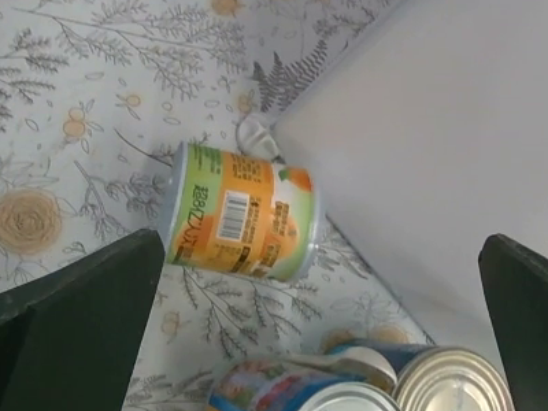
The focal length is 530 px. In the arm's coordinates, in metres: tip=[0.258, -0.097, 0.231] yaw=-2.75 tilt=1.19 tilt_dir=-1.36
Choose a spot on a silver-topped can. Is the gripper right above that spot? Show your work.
Silver-topped can: pixel (451, 393)
Going straight down, the gripper lands at: (177, 287)
Offset right in the image ≈ 0.129 m
Offset up in the image ≈ -0.059 m
Image right, in the arm's axes = (cos(yaw), sin(yaw)) = (cos(-2.75), sin(-2.75)) = (-0.924, -0.382)
Image up, in the arm's axes = (-sin(yaw), cos(yaw)) = (0.382, -0.924)
Move = offset right × image right + offset up × image up = 0.129 × (-0.924, -0.382) + (-0.059) × (0.382, -0.924) = (-0.142, 0.005) m
New position = tip + move = (0.258, -0.097) + (-0.142, 0.005) = (0.116, -0.092) m
Length of the move = √((-0.142)² + 0.005²) = 0.142 m
Lined up (within 0.02 m)? 0.142 ≥ 0.02, so no
